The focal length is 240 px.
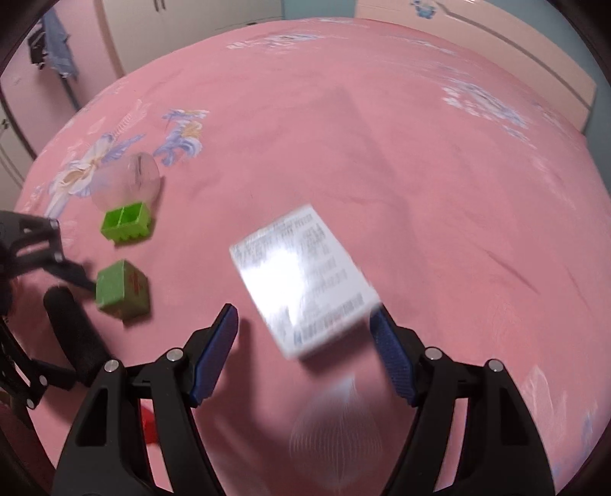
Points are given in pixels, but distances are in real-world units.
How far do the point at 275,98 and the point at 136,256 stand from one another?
23.4 cm

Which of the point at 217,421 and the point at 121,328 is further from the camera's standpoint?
the point at 121,328

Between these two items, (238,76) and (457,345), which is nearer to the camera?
(457,345)

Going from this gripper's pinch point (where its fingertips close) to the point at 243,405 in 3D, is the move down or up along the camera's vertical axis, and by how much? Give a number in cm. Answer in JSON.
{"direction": "down", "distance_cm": 4.5}

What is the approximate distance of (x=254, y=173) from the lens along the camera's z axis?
17.8 centimetres

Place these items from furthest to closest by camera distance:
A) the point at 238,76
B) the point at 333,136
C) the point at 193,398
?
the point at 238,76 > the point at 333,136 > the point at 193,398

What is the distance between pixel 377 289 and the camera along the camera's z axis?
130 mm

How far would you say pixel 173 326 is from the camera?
0.123 m

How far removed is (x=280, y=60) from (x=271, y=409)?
19.85 inches

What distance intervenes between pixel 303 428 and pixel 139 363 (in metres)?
0.107

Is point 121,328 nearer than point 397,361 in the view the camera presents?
No

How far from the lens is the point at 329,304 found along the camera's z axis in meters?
0.086

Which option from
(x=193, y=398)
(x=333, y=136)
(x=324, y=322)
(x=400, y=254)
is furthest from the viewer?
(x=333, y=136)

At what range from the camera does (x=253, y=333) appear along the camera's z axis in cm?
12.1

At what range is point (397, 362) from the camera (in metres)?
0.079

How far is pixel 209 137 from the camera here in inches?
8.07

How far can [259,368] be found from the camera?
11.1cm

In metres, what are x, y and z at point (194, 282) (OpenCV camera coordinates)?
(-0.068, 0.021, 0.136)

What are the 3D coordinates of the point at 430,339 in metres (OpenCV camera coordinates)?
(0.072, 0.051, 0.112)

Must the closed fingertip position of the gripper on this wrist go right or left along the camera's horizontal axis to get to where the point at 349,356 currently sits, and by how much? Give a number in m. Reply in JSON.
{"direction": "right", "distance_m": 0.024}

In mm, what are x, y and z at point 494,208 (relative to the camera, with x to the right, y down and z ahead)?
(172, -38, 156)

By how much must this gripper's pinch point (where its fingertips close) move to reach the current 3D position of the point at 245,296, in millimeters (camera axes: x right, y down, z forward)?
(-34, -10, 2)

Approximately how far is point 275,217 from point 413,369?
123mm

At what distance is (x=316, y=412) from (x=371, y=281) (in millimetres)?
80

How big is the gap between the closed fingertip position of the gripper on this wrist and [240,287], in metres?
0.041

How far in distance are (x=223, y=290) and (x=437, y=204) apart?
16.5cm

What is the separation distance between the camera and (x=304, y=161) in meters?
0.182
